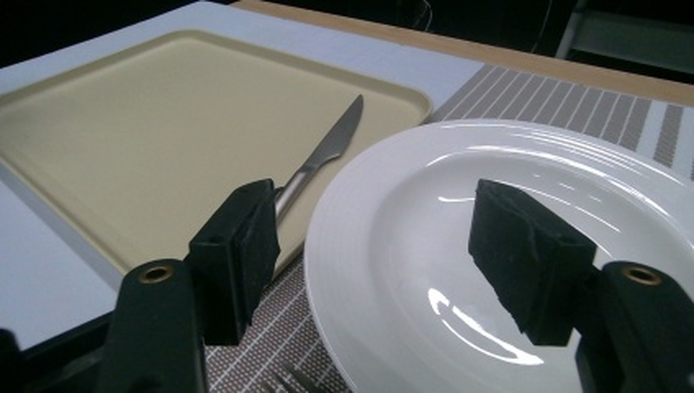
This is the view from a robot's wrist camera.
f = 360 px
The depth of pixel x=655, y=213 is 18.5 cm.
As the crow flies, pixel x=99, y=284 to pixel x=655, y=213 is 31.0 cm.
The real-world distance between pixel x=328, y=207 and pixel x=285, y=187 is approximately 6.3 cm.
Comparing pixel x=135, y=113 with pixel x=457, y=184, the nearer to the camera is pixel x=457, y=184.
